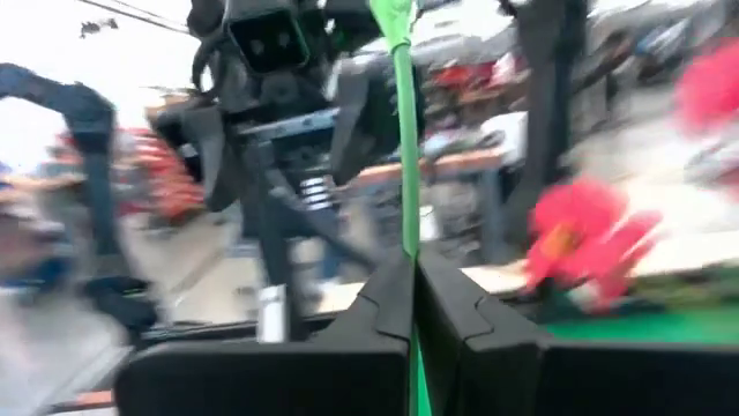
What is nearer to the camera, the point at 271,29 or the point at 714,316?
the point at 271,29

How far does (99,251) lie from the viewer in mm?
542

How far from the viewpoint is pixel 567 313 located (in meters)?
0.472

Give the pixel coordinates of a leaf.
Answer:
(393,14)

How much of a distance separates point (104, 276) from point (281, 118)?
1.512ft

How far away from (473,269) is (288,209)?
32.9 cm

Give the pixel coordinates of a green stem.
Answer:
(405, 173)

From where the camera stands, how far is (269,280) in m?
0.512

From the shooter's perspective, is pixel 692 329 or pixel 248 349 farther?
pixel 692 329

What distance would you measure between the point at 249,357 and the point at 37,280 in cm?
419.3

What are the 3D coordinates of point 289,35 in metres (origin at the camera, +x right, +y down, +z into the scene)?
(-0.051, -0.111, 0.243)

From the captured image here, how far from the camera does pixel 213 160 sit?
0.231m

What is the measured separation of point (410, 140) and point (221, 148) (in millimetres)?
173

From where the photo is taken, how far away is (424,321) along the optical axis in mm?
87

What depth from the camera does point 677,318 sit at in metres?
0.435

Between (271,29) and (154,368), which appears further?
(271,29)

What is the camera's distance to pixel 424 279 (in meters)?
0.085

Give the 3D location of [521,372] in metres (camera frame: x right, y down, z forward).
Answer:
(0.018, 0.019, 0.042)

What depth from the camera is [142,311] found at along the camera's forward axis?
56.3 cm
